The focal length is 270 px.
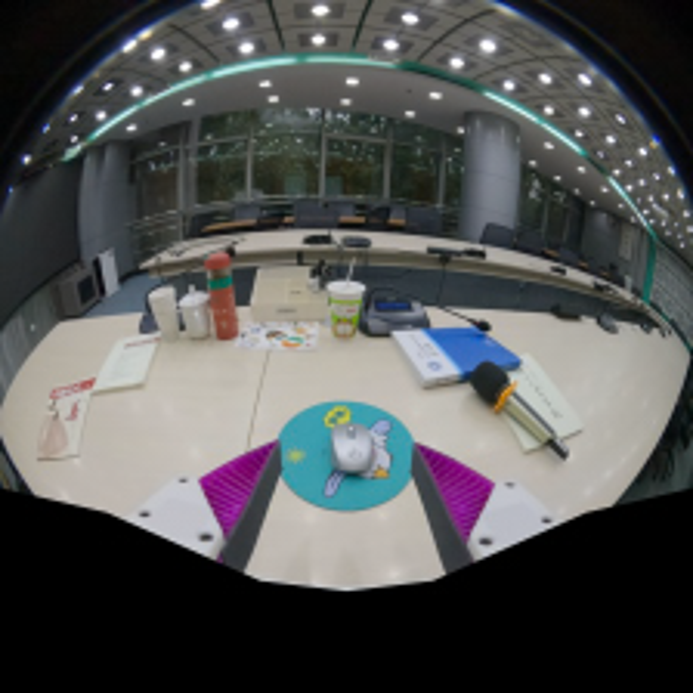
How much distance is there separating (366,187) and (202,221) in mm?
3233

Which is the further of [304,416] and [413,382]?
[413,382]

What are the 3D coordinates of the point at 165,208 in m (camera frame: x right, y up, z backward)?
(-3.505, 2.641, -3.808)

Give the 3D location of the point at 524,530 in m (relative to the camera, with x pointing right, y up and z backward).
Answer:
(0.062, -0.064, -0.060)

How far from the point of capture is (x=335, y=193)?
4739 mm

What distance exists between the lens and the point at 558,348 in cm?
72.6

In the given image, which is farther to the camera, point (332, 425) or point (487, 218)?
point (487, 218)

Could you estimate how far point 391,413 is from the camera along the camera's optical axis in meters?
0.48

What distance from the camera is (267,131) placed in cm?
367.8

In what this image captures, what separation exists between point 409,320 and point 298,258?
47.54 inches

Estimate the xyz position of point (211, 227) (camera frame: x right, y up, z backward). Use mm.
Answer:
(-1853, 1621, -3124)

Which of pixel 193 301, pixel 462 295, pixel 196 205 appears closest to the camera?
pixel 193 301

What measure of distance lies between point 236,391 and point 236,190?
16.795ft

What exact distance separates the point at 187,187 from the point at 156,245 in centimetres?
132.6

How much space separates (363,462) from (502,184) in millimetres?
4309

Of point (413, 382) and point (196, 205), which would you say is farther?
point (196, 205)

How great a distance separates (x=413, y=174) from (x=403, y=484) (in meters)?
5.97

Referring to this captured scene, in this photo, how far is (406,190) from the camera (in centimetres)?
494.7

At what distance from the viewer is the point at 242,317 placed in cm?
78.4

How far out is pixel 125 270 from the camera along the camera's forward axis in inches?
145.66

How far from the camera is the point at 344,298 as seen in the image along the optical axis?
24.48 inches

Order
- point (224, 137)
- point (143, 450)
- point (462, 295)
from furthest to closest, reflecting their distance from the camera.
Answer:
point (224, 137)
point (462, 295)
point (143, 450)

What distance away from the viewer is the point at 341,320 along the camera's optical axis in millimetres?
655
